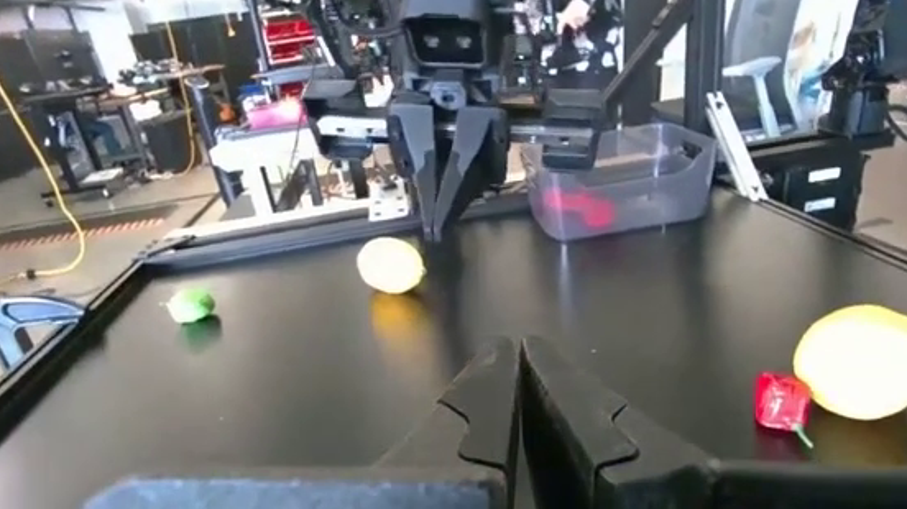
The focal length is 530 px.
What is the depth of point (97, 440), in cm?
36.2
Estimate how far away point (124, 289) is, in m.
0.585
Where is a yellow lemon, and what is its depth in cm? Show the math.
Position in the image: (866, 353)
Endpoints: (842, 414), (888, 308)
Apparent span = √((888 - 842)² + (414 - 308)²) = 116 px
Actual span ≈ 6.1 cm
Depth = focal length × actual span / apparent span = 530 × 6.1 / 116 = 27.9 cm
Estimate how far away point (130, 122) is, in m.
4.325
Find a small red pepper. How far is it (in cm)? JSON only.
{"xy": [782, 391], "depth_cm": 28.5}
